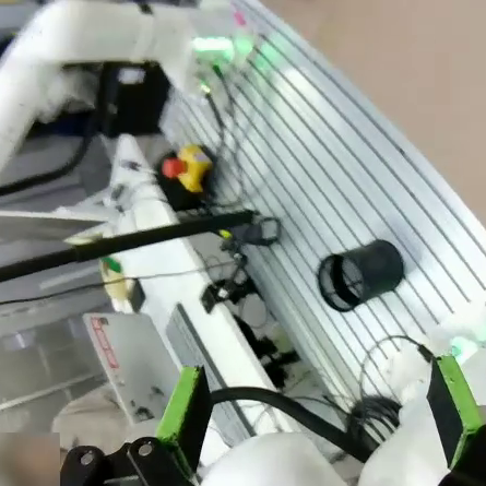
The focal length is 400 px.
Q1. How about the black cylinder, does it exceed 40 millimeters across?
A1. yes

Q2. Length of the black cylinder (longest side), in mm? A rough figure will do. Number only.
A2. 126

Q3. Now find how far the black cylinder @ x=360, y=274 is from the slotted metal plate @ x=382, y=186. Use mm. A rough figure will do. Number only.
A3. 139

